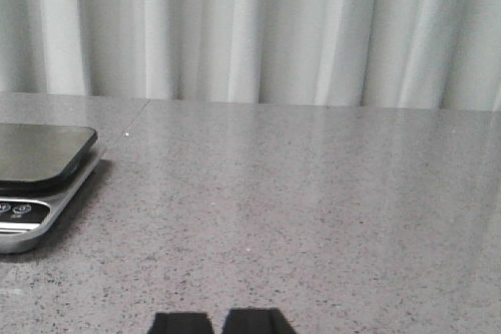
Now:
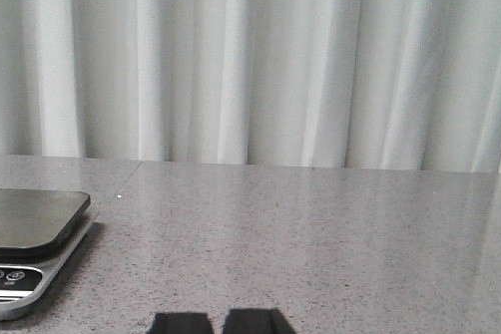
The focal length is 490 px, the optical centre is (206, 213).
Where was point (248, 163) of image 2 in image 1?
[259, 101]
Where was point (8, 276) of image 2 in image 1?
[15, 209]
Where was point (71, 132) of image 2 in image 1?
[76, 68]
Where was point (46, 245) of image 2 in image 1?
[52, 179]
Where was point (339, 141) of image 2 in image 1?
[356, 78]
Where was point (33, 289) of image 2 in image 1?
[40, 222]
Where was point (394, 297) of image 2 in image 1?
[410, 234]
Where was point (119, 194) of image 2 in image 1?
[126, 132]
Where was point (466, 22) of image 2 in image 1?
out of view
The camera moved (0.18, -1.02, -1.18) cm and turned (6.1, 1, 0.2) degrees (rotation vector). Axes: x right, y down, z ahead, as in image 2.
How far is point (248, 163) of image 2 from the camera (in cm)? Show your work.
Same point in image 1: (259, 101)
Lens distortion: small
With the camera's turn undone = (259, 101) rotated by (-6.1, -1, -0.2) degrees = (249, 155)
Disparity in y = 155 - 163 = -8 px, too small to triangulate
Depth ≈ 80.5 cm
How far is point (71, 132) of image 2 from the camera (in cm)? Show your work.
Same point in image 1: (76, 68)
Lens distortion: small
With the camera's turn undone = (76, 68) rotated by (-6.1, -1, -0.2) degrees = (70, 123)
Disparity in y = 123 - 132 = -9 px, too small to triangulate
Depth ≈ 79.0 cm
